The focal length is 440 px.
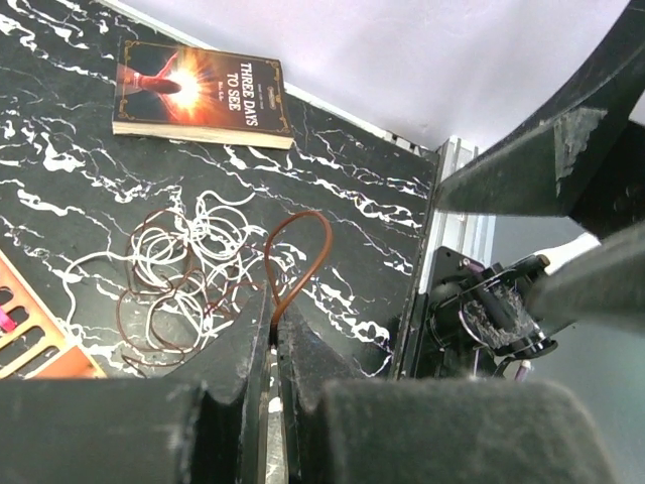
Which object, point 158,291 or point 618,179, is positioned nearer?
point 618,179

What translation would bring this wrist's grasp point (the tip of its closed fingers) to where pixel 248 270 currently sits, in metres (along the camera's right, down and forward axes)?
(-0.063, 0.012, 0.313)

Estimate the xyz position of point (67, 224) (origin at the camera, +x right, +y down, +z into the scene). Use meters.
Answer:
(-0.255, -0.018, 0.411)

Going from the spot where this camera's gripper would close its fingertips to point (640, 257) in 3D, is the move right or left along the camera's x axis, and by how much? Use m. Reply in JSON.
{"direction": "right", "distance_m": 0.110}

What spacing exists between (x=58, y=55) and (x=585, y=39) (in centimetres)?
59.0

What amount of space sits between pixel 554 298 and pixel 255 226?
379 millimetres

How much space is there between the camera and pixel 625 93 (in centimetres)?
18.7

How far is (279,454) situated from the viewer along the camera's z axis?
1.294 ft

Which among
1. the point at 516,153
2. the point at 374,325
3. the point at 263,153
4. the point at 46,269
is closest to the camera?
the point at 516,153

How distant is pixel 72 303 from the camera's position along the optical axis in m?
0.383

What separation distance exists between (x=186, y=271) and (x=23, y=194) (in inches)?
7.13

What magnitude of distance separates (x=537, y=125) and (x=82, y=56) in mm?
519

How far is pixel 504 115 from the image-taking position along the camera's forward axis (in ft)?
1.956

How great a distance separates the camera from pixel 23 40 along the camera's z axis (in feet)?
1.571

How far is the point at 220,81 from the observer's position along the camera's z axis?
54.3 cm

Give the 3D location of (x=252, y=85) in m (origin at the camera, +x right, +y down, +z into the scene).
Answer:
(-0.091, -0.202, 0.558)

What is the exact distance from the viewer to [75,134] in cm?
45.4

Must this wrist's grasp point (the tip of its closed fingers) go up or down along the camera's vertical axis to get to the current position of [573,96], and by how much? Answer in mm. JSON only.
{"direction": "up", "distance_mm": 79}

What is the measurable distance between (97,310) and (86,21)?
0.378 metres

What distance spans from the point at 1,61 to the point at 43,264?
258 mm

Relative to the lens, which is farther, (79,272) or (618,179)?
(79,272)

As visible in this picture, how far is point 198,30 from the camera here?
1.928 ft

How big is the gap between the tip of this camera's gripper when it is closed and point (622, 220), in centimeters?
15.9

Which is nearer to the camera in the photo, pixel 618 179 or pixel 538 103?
pixel 618 179

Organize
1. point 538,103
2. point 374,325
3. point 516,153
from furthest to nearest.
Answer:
point 538,103 → point 374,325 → point 516,153

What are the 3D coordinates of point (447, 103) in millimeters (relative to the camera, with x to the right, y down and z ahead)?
(164, -183, 595)

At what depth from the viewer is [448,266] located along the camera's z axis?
55.1 centimetres
